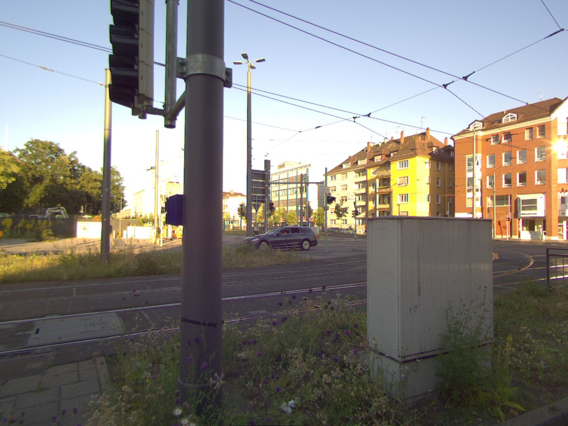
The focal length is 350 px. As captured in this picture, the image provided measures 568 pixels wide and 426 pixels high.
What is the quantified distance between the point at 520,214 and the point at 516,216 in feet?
1.84

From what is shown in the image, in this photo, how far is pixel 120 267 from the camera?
992cm

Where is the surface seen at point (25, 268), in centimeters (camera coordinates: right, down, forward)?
(-737, 151, 967)

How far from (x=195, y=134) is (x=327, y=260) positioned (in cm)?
1209

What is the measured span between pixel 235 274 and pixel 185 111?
315 inches

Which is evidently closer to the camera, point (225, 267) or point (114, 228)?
point (225, 267)

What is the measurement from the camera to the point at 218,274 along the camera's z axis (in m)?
9.79

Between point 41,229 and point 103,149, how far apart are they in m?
28.1

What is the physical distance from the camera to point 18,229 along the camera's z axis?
3717 centimetres

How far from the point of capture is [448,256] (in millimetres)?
2989

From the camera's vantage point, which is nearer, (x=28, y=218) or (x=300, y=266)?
(x=300, y=266)

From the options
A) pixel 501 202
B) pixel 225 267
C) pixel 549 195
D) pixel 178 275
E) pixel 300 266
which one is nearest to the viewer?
pixel 178 275

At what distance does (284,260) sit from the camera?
44.7 ft

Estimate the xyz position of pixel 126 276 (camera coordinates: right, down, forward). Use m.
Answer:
(-4.26, 1.64, 9.28)

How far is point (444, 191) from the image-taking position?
237 ft

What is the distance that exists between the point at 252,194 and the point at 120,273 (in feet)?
68.4

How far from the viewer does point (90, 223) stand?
39.4 meters

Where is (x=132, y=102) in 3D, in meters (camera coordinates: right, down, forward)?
(-1.39, -0.97, 3.16)

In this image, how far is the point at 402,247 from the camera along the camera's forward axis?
8.95 feet

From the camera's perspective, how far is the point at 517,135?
54320 mm

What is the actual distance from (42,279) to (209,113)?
28.7 ft

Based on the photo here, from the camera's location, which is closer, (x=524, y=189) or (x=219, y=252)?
(x=219, y=252)

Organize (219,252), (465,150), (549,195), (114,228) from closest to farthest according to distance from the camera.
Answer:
(219,252) → (114,228) → (549,195) → (465,150)
